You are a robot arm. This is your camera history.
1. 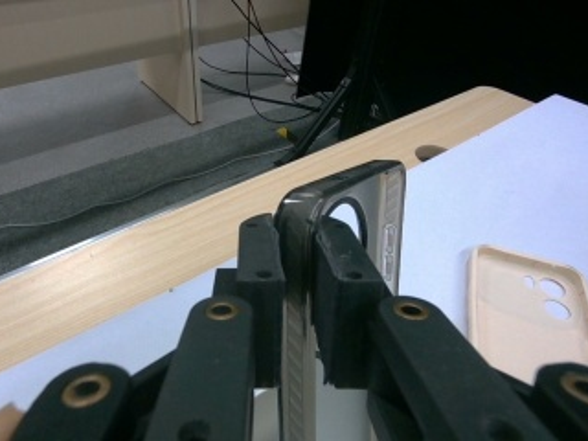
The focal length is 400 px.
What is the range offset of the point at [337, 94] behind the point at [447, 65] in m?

0.25

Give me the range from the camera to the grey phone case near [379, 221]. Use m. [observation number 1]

0.15

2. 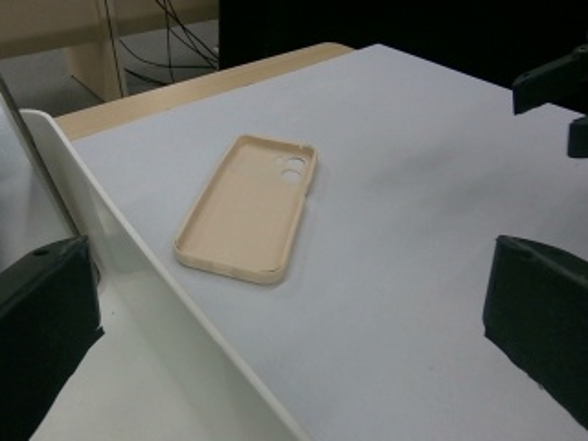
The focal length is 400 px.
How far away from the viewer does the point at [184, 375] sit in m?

0.19

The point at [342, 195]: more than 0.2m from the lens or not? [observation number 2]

Yes

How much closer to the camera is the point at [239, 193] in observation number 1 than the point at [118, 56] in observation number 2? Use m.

1.19

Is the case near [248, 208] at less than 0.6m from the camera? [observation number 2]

Yes

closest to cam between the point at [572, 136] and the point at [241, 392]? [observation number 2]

point at [241, 392]

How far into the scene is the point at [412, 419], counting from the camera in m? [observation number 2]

0.21

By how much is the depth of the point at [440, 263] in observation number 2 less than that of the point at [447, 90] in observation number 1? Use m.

1.00

